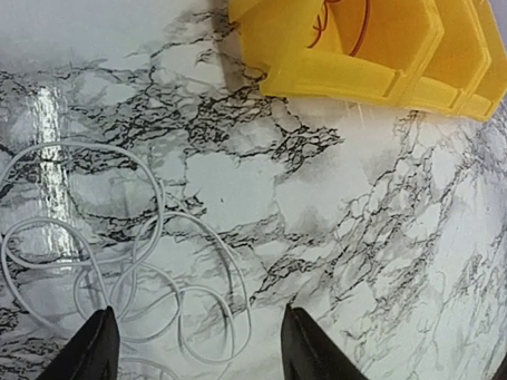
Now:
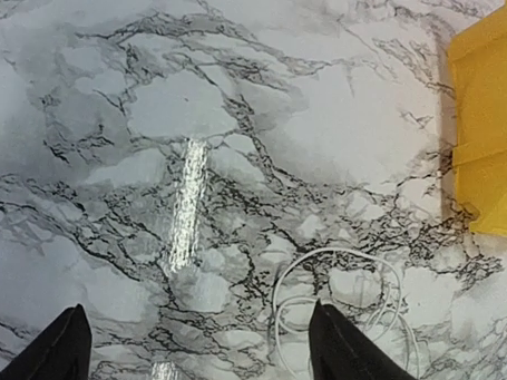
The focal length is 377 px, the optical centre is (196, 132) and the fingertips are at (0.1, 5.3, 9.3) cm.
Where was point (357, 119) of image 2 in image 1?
out of view
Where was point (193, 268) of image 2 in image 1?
out of view
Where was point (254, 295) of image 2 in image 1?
out of view
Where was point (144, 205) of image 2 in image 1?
out of view
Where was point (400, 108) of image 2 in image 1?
out of view
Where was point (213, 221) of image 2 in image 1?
out of view
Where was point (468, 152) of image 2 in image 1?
[243, 1]
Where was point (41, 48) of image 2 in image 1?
out of view
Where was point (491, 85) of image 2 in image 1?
out of view
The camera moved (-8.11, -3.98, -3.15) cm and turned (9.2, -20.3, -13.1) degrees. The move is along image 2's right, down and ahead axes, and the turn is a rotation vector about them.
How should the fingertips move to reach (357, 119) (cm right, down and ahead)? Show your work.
Same point in image 1: out of view, so can't triangulate
Depth ≈ 22.7 cm
Right of the camera ≈ 10.3 cm
Down from the camera ≈ -0.8 cm
From the fingertips = (right, down, depth) − fingertips = (10.3, -0.8, 22.7) − (0.1, 5.3, 9.3) = (10.2, -6.1, 13.4) cm
Between the fingers? no
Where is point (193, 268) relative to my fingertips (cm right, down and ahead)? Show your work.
Same point in image 1: out of view, so can't triangulate
Depth ≈ 18.0 cm
Right of the camera ≈ -0.1 cm
Down from the camera ≈ 6.8 cm
From the fingertips = (right, down, depth) − fingertips = (-0.1, 6.8, 18.0) − (0.1, 5.3, 9.3) = (-0.2, 1.5, 8.7) cm
Between the fingers? no
